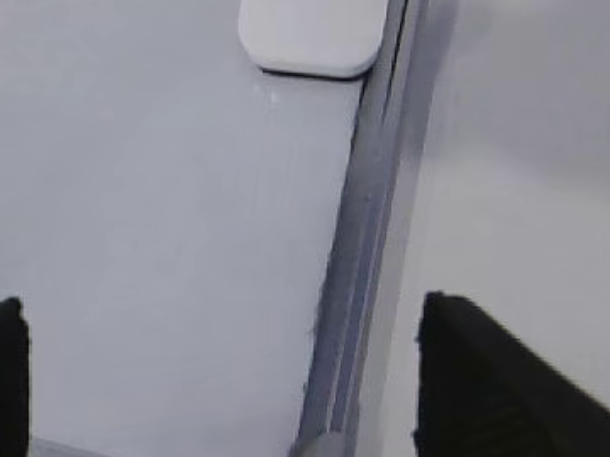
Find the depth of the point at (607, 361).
34.1 cm

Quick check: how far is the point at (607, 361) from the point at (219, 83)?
19.5 cm

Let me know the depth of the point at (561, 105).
37.0 cm

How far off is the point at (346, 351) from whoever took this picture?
32.9 cm

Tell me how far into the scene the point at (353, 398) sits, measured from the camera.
33.0 cm

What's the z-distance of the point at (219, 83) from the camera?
37.0 cm

